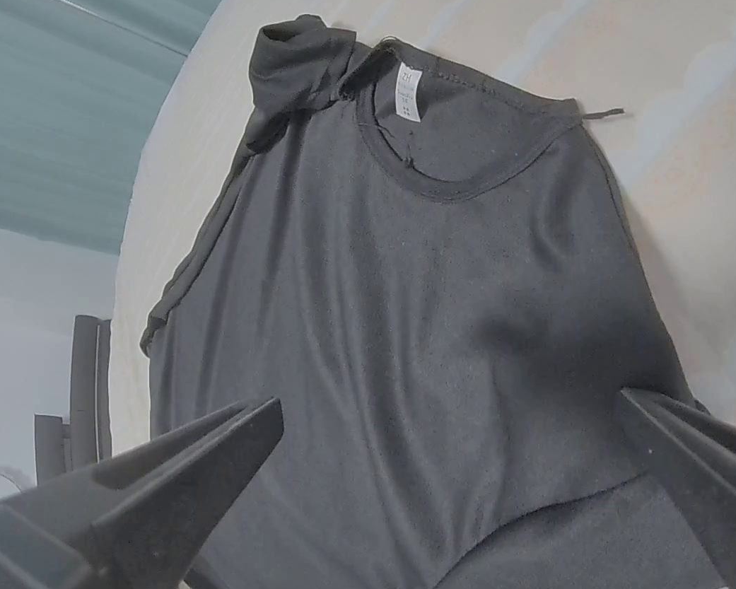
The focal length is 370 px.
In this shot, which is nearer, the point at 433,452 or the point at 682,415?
the point at 682,415

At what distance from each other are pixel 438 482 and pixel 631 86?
18.1cm

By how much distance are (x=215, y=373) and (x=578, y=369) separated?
12.57 inches

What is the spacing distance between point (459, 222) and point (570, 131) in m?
0.062

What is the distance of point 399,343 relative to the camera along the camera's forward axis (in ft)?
0.583

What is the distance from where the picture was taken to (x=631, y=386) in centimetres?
9.6

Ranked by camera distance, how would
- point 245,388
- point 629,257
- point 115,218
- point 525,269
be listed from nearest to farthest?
point 629,257
point 525,269
point 245,388
point 115,218

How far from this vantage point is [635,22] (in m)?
0.096

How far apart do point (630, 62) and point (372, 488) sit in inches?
9.03

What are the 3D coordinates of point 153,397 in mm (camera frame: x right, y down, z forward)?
(-294, 146, 480)

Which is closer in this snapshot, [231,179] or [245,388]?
[245,388]

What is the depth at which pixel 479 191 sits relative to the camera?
0.150m

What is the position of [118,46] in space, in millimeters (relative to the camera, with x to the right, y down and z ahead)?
(-1140, -983, 1225)

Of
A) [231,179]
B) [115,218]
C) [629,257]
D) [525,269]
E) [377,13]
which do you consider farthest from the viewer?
[115,218]

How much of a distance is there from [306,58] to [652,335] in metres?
0.253

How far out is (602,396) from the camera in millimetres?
104

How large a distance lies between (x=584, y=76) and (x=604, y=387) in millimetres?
121

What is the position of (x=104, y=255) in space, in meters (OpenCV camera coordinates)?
(-1.855, -0.192, 2.340)

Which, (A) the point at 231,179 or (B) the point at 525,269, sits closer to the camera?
(B) the point at 525,269

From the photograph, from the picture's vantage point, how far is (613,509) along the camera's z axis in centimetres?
9.6

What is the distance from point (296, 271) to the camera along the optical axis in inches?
9.87

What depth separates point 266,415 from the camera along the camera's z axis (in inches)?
3.89

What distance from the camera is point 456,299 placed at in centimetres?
15.7
